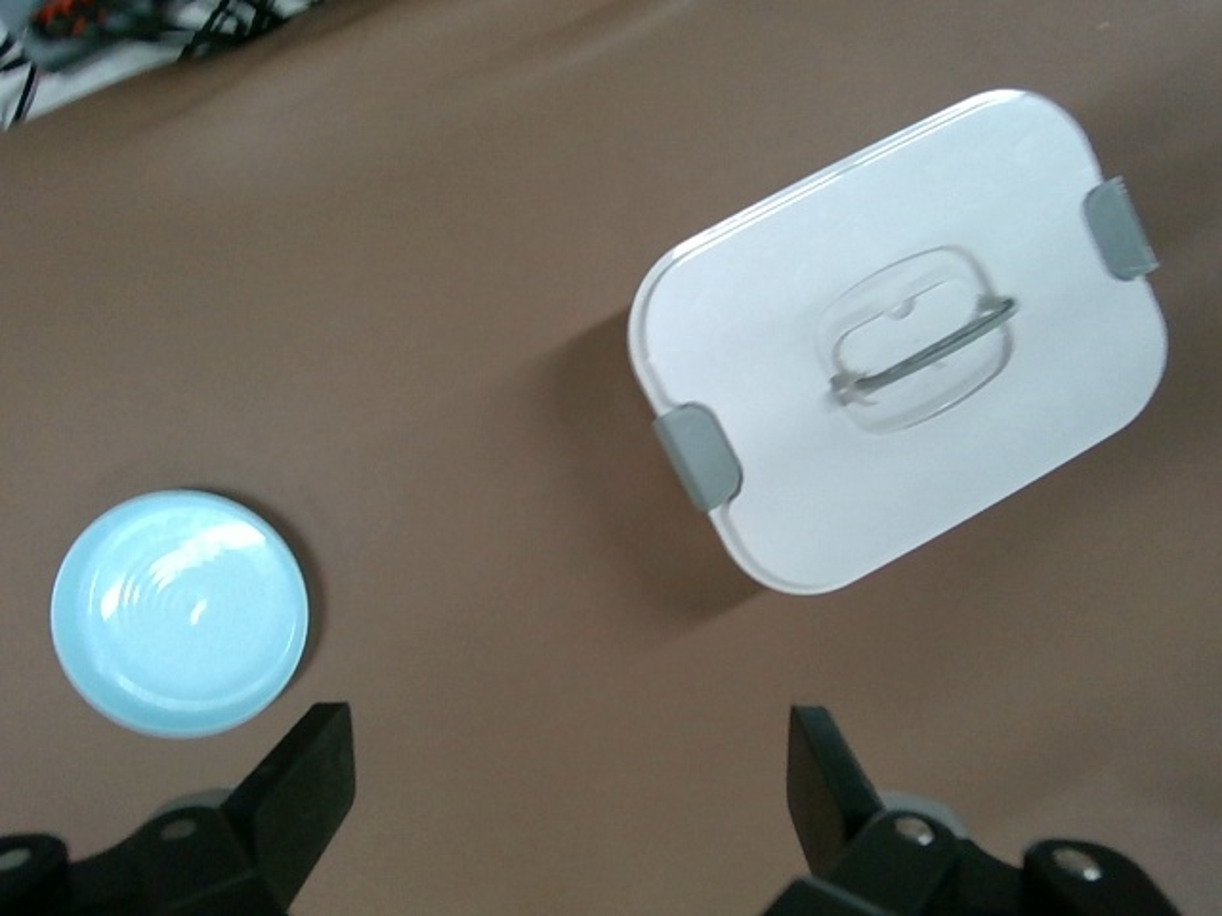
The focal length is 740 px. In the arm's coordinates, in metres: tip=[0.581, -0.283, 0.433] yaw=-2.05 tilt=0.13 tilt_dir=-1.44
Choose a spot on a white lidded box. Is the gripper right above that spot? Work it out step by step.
White lidded box: pixel (898, 479)
Going straight down, the gripper lands at: (546, 538)
Gap right in the image ≈ 0.223 m
Gap up in the image ≈ 0.047 m
Image right, in the arm's axes = (cos(yaw), sin(yaw)) = (cos(-2.05), sin(-2.05)) = (-0.461, -0.887)
Image up, in the arm's axes = (-sin(yaw), cos(yaw)) = (0.887, -0.461)
Move = gap right · image right + gap up · image up = 0.223 · (-0.461, -0.887) + 0.047 · (0.887, -0.461) = (-0.061, -0.219) m
New position = tip + move = (0.581, -0.283) + (-0.061, -0.219) = (0.520, -0.502) m
Distance to move = √((-0.061)² + (-0.219)²) = 0.227 m
Lined up (within 0.02 m)? 0.227 ≥ 0.02, so no
